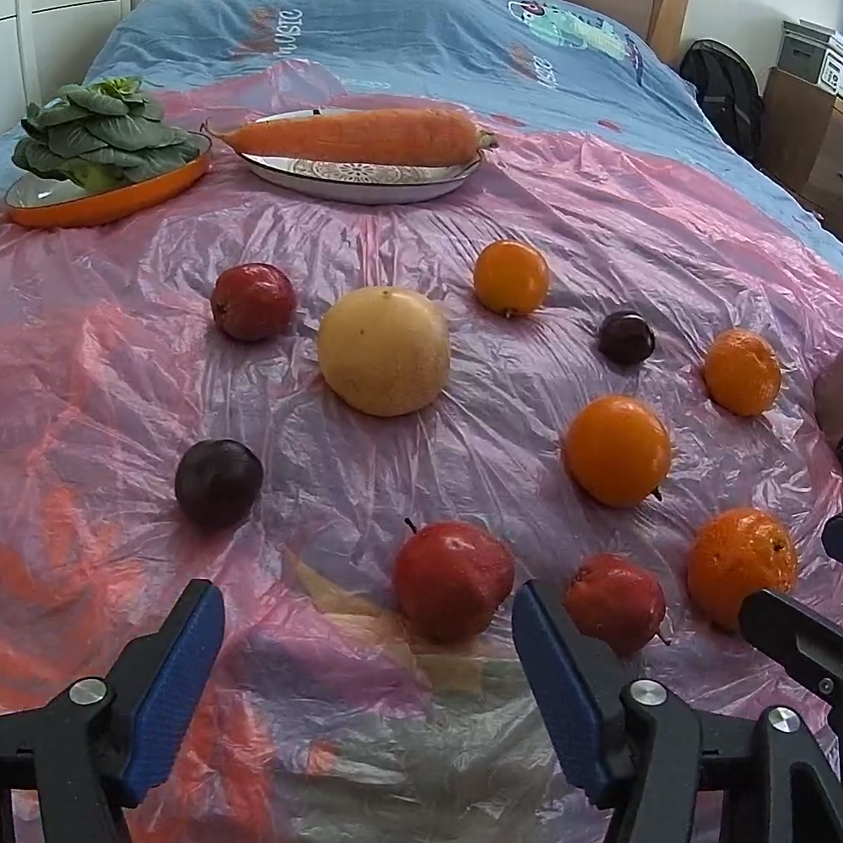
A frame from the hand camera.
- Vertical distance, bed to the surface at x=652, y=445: 1 inch.
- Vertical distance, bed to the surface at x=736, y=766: 3 inches.
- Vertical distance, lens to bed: 5 inches.
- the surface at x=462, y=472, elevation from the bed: 0 inches.
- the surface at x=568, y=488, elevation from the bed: 0 inches.
